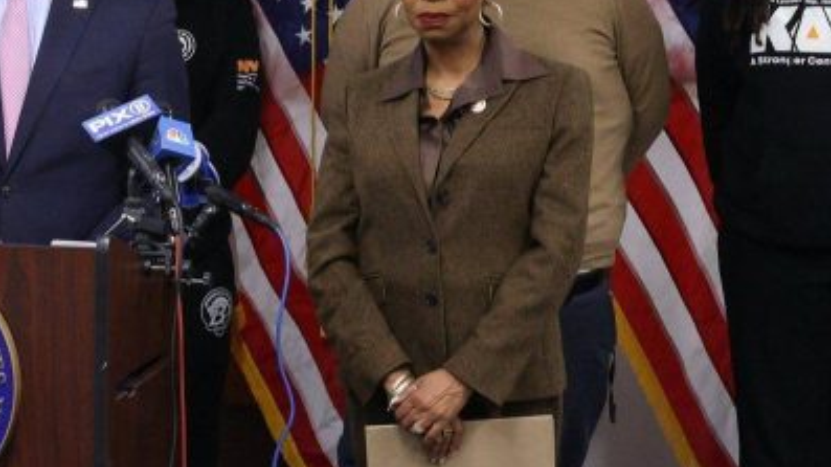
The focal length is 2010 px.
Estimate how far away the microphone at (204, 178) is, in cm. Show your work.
Opposite edges: (171, 117), (271, 231)
True size across the view ≈ 21.0 cm
Size in the image = sqrt((271 - 171)^2 + (231 - 117)^2) = 152 px
Depth = focal length * true size / size in the image = 2010 * 21.0 / 152 = 277.7 cm
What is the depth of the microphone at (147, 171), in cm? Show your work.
Opposite edges: (137, 96), (137, 224)
True size across the view ≈ 17.5 cm
Size in the image = 224 - 96 = 128 px
Depth = focal length * true size / size in the image = 2010 * 17.5 / 128 = 274.8 cm
